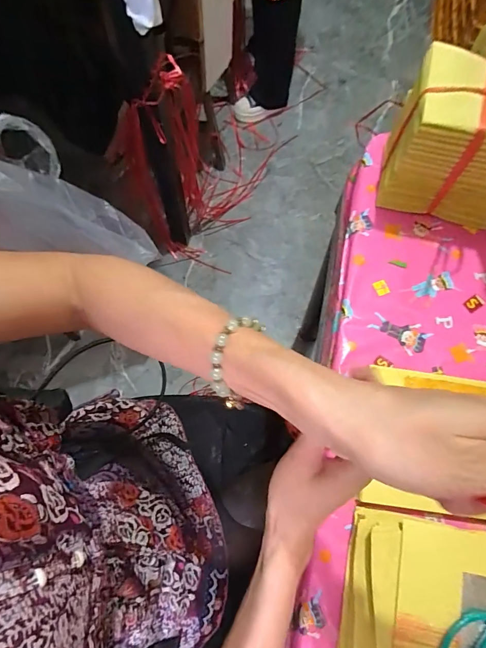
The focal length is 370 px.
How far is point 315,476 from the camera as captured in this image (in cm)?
25.3

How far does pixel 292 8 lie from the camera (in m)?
1.354

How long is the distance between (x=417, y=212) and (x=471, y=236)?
0.279 feet

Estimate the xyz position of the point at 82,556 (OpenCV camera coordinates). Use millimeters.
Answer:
(-132, 193, 282)

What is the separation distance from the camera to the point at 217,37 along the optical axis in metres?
1.149

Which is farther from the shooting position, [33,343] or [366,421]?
[33,343]

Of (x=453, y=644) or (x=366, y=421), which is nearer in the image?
(x=366, y=421)

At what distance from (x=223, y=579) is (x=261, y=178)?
137.5 centimetres

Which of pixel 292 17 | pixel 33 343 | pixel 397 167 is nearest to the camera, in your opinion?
pixel 397 167

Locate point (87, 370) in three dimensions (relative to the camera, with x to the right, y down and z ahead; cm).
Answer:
(-50.8, 16.2, 120.0)

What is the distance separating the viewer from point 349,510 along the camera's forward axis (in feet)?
1.285

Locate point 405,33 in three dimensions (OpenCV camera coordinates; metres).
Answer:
(0.743, -1.298, 1.852)

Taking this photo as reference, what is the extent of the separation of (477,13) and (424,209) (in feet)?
4.383

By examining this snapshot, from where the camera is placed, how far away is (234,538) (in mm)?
544

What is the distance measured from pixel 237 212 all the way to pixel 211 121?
30.2 centimetres

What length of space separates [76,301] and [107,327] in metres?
0.028

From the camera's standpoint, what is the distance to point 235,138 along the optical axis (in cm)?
159.1

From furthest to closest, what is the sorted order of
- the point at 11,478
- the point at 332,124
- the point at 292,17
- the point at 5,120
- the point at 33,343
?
the point at 332,124 > the point at 292,17 > the point at 33,343 > the point at 5,120 > the point at 11,478

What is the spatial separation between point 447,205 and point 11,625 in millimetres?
624

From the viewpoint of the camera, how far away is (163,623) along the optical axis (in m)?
0.432

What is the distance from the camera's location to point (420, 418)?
0.154m

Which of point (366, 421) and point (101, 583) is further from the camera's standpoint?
point (101, 583)

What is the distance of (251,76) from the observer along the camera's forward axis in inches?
62.70
